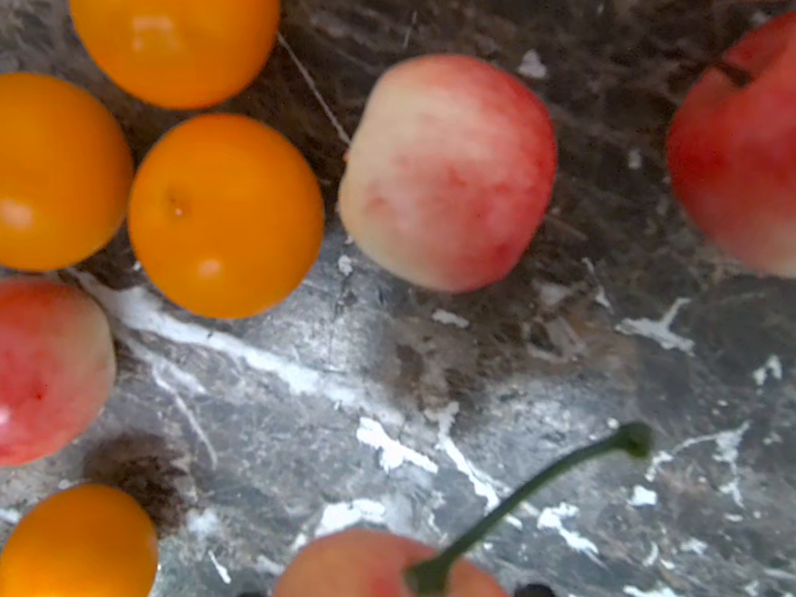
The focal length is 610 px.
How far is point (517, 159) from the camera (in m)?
0.09
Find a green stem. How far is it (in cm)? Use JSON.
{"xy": [628, 439], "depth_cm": 12.6}
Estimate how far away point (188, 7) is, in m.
0.09
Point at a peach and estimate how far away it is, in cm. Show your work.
Location: (454, 152)
Edge pixels: (354, 134), (546, 211)
Span in pixels = √((546 - 354)² + (211 - 134)²) = 207 px
Actual span ≈ 3.0 cm
Distance = focal length · actual span / span in pixels = 610 · 3.0 / 207 = 8.8 cm
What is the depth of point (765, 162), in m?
0.08
